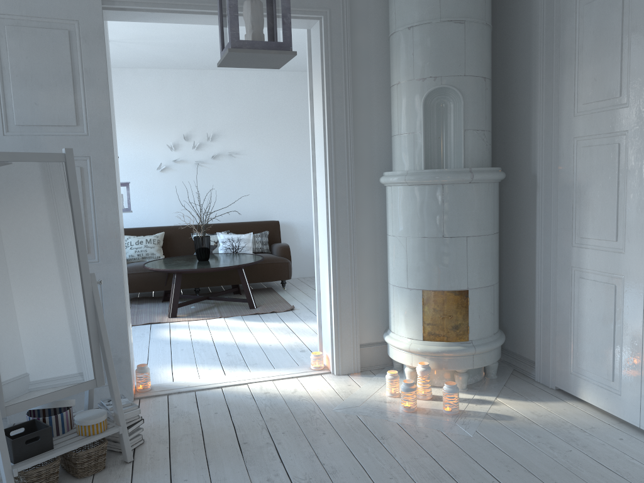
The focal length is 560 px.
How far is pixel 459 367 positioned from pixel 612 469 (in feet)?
3.43

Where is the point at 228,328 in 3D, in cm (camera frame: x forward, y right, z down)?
(514, -86, 71)

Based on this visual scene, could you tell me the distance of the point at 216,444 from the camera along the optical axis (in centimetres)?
281

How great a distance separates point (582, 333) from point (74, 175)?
110 inches

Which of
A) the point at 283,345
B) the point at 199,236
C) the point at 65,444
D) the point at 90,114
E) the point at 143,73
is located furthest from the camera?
the point at 143,73

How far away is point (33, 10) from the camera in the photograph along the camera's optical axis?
2967mm

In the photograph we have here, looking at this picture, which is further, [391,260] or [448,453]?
[391,260]

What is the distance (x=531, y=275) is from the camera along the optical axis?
359 cm

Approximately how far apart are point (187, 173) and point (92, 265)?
4207mm

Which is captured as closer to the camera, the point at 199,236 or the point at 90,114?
the point at 90,114

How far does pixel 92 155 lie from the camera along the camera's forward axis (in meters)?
3.15

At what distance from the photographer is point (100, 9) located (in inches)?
122

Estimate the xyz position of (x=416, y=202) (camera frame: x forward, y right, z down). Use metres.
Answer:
(3.31, 0.56, -0.29)

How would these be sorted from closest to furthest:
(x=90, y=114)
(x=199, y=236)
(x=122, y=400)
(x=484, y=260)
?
1. (x=122, y=400)
2. (x=90, y=114)
3. (x=484, y=260)
4. (x=199, y=236)

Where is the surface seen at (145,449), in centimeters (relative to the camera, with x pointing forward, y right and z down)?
(278, -88, 99)

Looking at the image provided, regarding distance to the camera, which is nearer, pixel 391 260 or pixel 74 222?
pixel 74 222

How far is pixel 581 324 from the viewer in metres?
3.12

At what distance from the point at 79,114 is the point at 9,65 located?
408 millimetres

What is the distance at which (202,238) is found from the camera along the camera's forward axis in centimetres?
604

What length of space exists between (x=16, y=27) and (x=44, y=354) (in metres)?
1.74

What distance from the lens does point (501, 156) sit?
3.82 metres

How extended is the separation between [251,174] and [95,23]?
14.4ft

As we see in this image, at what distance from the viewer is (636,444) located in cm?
265
